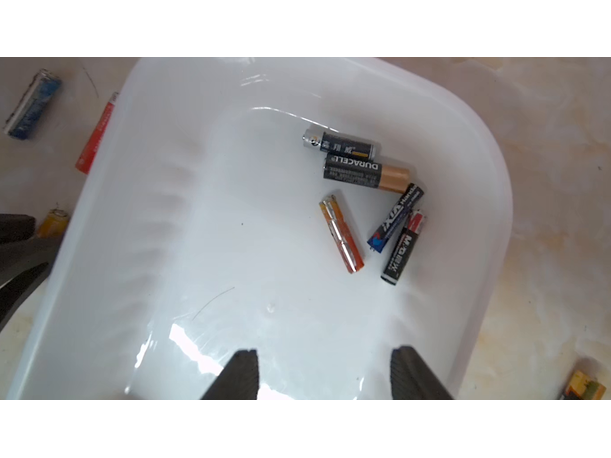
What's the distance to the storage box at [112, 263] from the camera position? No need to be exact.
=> The depth is 14 centimetres.
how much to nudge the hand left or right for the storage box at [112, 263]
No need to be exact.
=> Roughly 10 centimetres to the left for the storage box at [112, 263].
